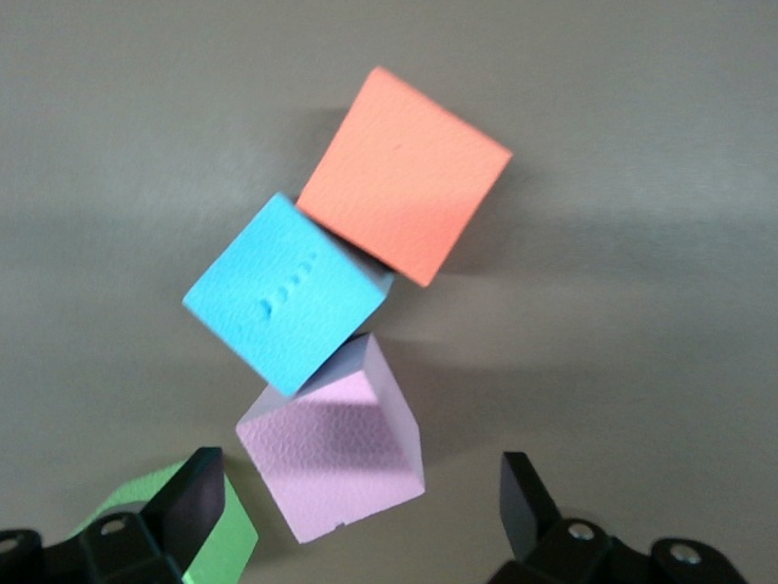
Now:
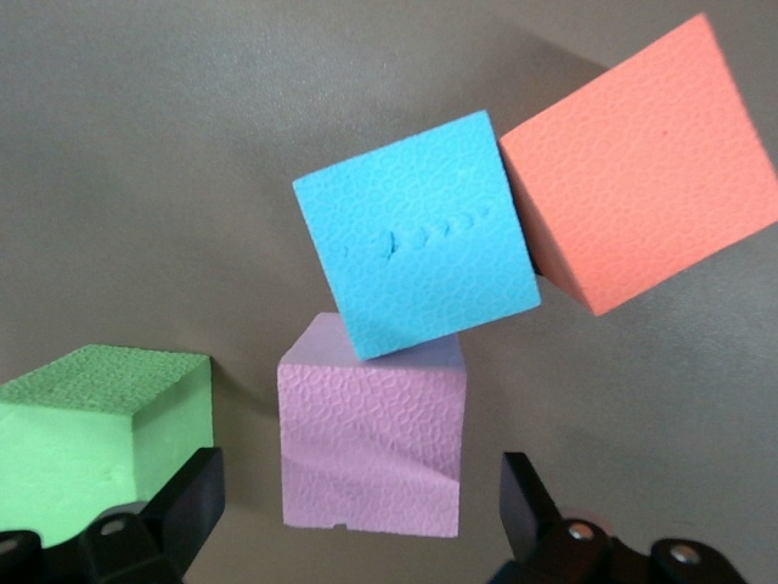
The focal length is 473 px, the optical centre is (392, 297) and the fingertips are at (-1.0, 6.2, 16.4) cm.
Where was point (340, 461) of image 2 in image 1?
[312, 476]
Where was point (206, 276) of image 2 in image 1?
[180, 390]
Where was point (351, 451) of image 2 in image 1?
[316, 465]
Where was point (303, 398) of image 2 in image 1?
[263, 443]
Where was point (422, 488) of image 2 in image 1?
[378, 468]
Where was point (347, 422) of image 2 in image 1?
[302, 446]
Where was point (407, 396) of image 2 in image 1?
[332, 406]
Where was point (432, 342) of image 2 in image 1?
[331, 360]
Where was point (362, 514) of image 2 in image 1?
[348, 508]
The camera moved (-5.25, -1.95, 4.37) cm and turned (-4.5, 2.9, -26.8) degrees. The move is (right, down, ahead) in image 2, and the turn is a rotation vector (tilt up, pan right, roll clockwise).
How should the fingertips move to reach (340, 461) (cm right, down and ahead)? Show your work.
Match in image 1: (312, 476)
Lens distortion: small
Corrected for the turn = (312, 476) rotated by (4.5, -2.9, 26.8) degrees = (227, 378)
Shift in x = 227 − 340 = -113 px
Pixels from centre = 227 − 392 = -165 px
Depth = (focal length × move right − pixels from centre × move ahead) ÷ shift = (473 × (-5.25) − (-165) × 4.37) ÷ (-113) = (-2483.25 − (-721.05)) ÷ (-113) = -1762.2 ÷ (-113) = 15.6 cm
Right of the camera = (x − centre x) × depth ÷ focal length = (340 − 392) × 15.6 ÷ 473 = -1.7 cm
Down from the camera = (y − centre y) × depth ÷ focal length = (461 − 297) × 15.6 ÷ 473 = 5.4 cm
Offset = (right, down, depth) − fingertips = (-1.7, 5.4, 15.6) − (-1.0, 6.2, 16.4) = (-0.7, -0.8, -0.8) cm
If I closed now, would that point be between the fingertips? yes
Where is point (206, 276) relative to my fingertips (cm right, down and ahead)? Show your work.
Match in image 1: (180, 390)
Lens distortion: small
Corrected for the turn = (180, 390) rotated by (4.5, -2.9, 26.8) degrees = (141, 242)
Shift in x = 141 − 206 = -65 px
Pixels from centre = 141 − 392 = -251 px
Depth = (focal length × move right − pixels from centre × move ahead) ÷ shift = (473 × (-5.25) − (-251) × 4.37) ÷ (-65) = (-2483.25 − (-1096.87)) ÷ (-65) = -1386.38 ÷ (-65) = 21.3 cm
Right of the camera = (x − centre x) × depth ÷ focal length = (206 − 392) × 21.3 ÷ 473 = -8.4 cm
Down from the camera = (y − centre y) × depth ÷ focal length = (276 − 297) × 21.3 ÷ 473 = -0.9 cm
Offset = (right, down, depth) − fingertips = (-8.4, -0.9, 21.3) − (-1.0, 6.2, 16.4) = (-7.4, -7.1, 4.9) cm
If I closed now, would that point be between the fingertips? no
